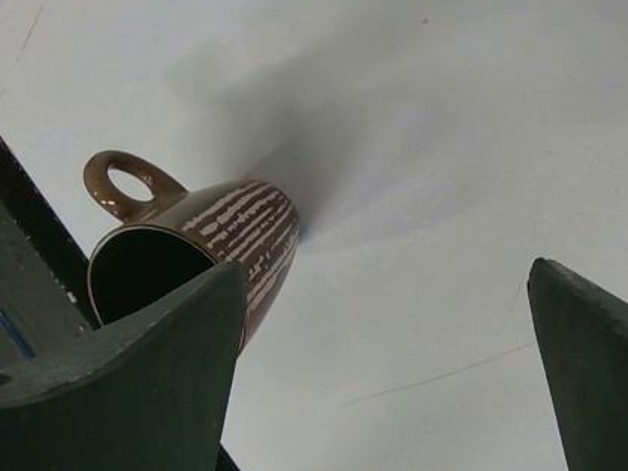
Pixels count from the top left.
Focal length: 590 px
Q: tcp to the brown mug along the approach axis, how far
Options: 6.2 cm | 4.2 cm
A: 4.2 cm
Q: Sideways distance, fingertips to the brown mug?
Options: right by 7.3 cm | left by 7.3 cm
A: left by 7.3 cm
